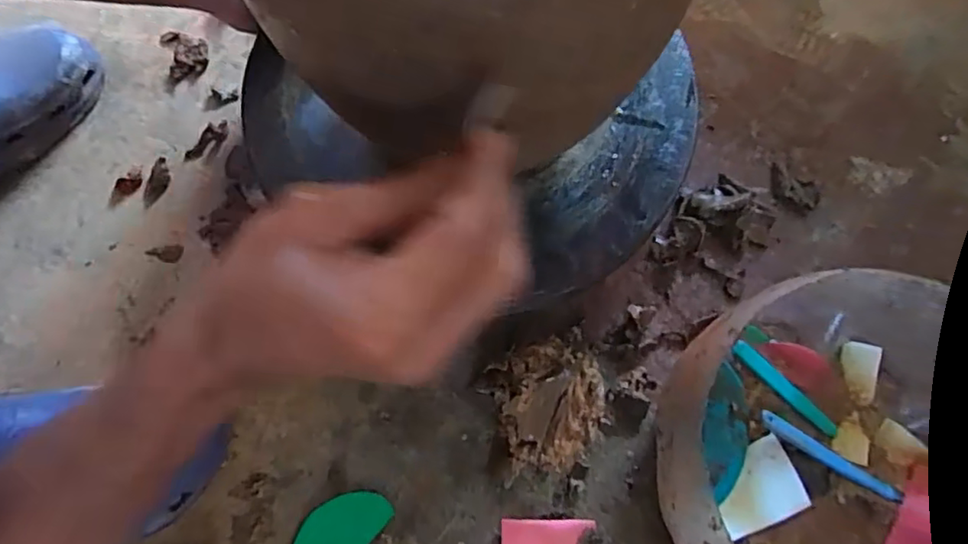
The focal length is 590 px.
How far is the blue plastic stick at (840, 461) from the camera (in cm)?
43.6
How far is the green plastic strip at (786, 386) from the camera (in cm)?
46.2
